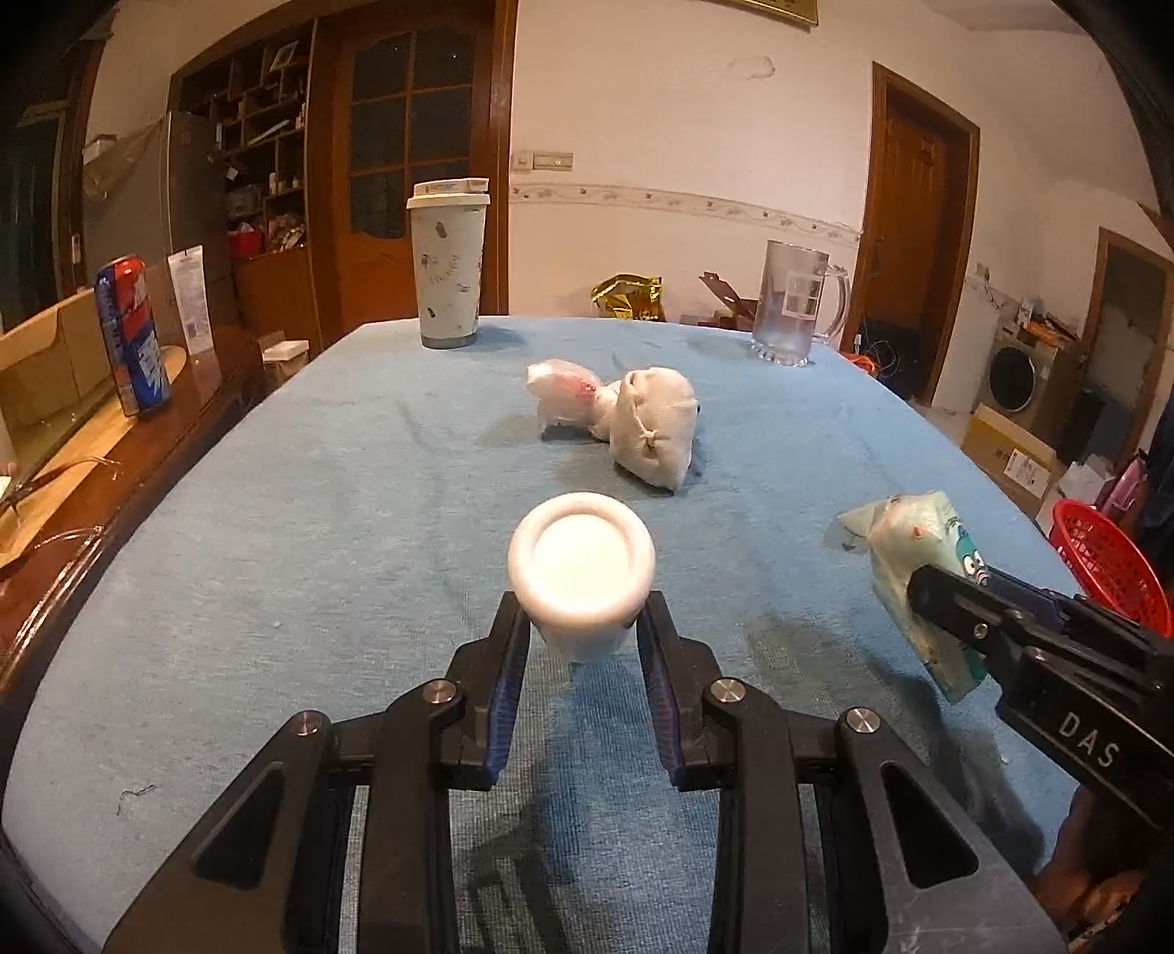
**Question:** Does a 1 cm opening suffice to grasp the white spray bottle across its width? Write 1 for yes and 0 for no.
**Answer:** 0

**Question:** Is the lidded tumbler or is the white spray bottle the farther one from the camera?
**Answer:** lidded tumbler

